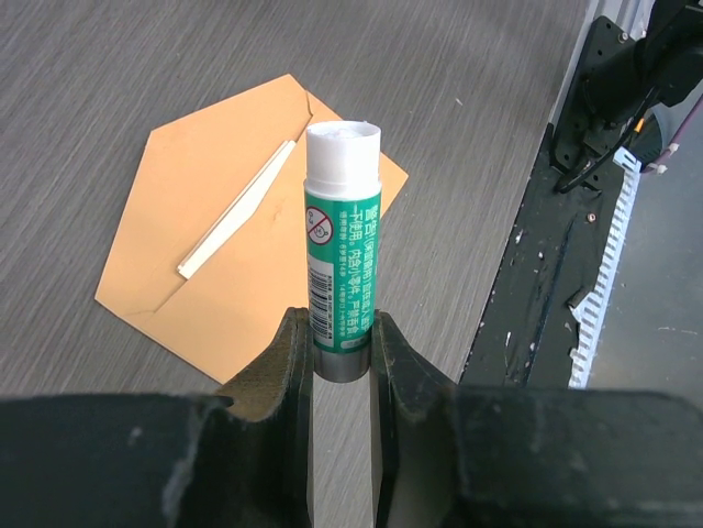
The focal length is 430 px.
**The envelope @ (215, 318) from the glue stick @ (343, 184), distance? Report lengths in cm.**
I get 22.6 centimetres.

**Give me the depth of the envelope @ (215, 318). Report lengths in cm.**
Its depth is about 29.7 centimetres.

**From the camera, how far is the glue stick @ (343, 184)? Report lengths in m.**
Looks like 0.098 metres.

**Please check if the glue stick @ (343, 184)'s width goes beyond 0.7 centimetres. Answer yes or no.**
Yes.

